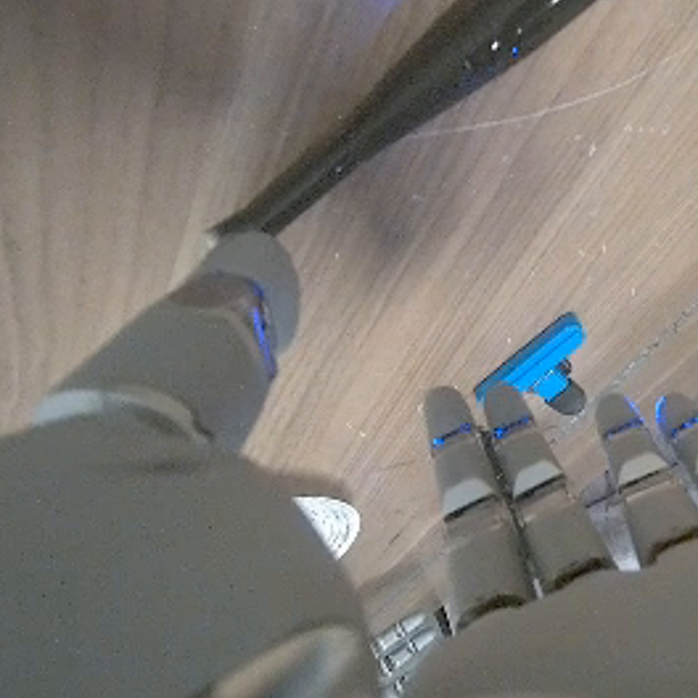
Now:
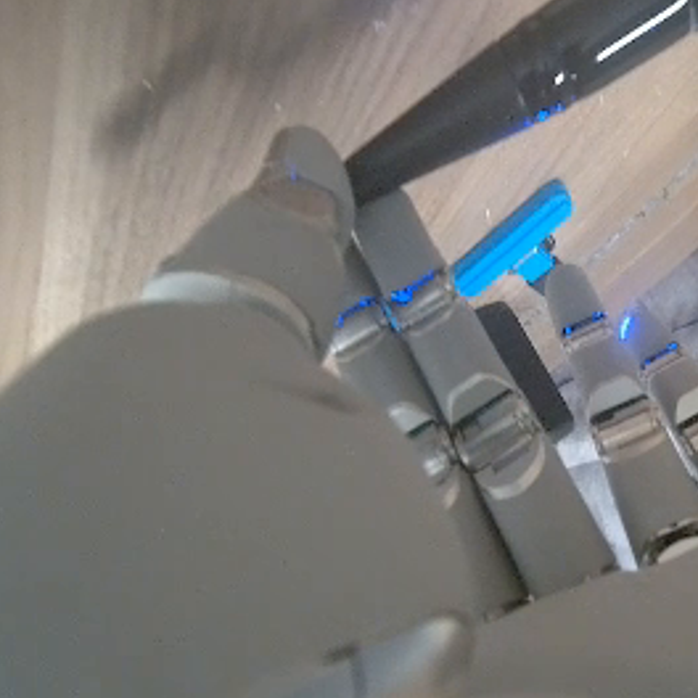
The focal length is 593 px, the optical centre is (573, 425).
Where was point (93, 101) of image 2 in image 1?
[204, 250]
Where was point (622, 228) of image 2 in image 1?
[638, 357]
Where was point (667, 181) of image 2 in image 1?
[676, 316]
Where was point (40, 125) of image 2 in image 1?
[166, 266]
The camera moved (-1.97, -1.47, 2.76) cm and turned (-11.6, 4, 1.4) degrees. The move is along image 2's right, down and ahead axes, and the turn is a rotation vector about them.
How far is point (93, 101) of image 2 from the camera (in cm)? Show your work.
In image 1: (204, 250)
Lens distortion: small, but non-square pixels can throw off triangulation
Depth ≈ 12.7 cm
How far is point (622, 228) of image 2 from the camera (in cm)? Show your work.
In image 1: (638, 357)
Lens distortion: small, but non-square pixels can throw off triangulation
Depth ≈ 44.7 cm
